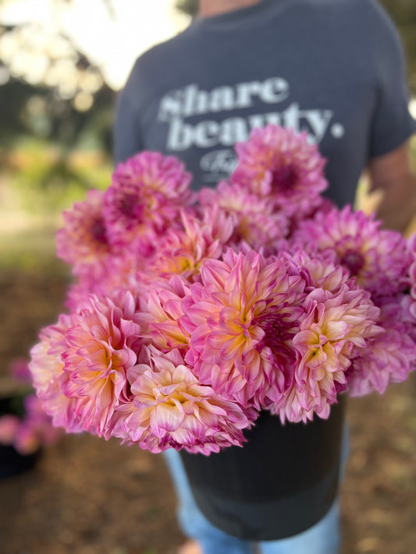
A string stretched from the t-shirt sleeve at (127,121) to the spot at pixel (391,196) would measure 60.1 cm.
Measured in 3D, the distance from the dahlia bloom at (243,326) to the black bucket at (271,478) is 30.5 cm.
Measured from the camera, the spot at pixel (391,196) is 156.2 cm away.
